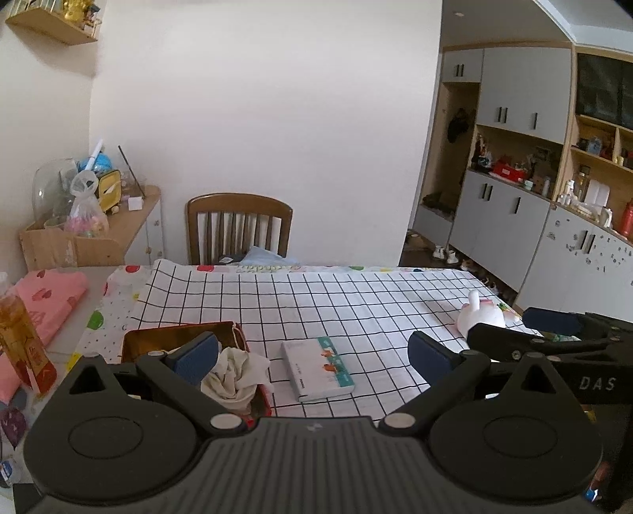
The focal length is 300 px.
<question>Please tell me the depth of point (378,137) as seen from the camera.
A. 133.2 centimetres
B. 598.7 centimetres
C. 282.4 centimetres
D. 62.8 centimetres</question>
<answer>A.</answer>
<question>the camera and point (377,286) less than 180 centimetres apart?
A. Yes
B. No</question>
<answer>A.</answer>
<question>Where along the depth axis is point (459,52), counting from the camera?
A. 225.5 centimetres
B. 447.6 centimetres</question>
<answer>A.</answer>
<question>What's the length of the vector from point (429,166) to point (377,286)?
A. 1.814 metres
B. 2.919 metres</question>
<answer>B.</answer>
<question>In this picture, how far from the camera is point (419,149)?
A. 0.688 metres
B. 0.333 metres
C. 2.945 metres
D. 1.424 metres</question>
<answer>D.</answer>
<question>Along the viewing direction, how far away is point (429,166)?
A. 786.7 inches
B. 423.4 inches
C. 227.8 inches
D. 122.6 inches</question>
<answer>D.</answer>
